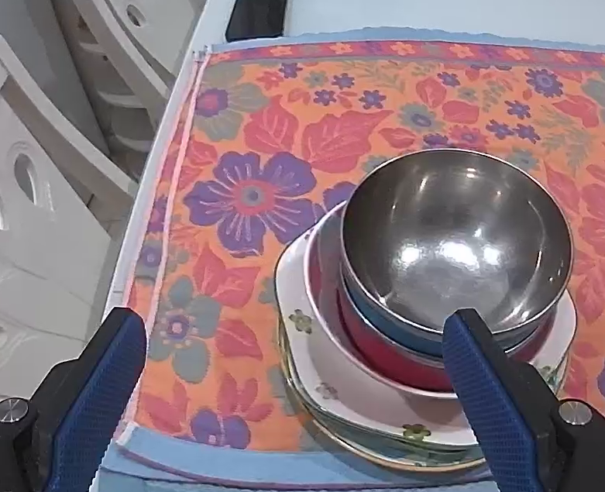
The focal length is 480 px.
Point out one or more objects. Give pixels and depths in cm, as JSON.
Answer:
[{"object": "steel bowl", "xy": [454, 245], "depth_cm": 25.1}, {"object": "black phone", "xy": [257, 10], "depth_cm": 61.7}]

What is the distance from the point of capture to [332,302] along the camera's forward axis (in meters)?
0.25

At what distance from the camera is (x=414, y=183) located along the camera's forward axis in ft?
0.84

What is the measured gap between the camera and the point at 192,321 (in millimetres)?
338

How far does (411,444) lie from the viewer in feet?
0.80

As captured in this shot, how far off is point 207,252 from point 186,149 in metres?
0.13

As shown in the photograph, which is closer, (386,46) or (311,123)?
(311,123)

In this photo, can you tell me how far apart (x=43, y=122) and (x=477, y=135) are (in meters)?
0.45

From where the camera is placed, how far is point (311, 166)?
0.43m

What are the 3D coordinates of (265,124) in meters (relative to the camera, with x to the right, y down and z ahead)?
(-0.037, -0.122, 0.466)

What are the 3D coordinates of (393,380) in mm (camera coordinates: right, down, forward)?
(44, 66, 225)

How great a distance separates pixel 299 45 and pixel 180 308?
0.37 meters

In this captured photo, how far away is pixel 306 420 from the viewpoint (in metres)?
0.29

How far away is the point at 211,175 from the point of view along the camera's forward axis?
0.42 metres

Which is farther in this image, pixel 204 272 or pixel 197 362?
pixel 204 272

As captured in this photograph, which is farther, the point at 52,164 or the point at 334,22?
the point at 334,22

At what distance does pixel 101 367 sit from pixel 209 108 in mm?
434

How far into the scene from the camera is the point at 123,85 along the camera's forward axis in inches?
47.66
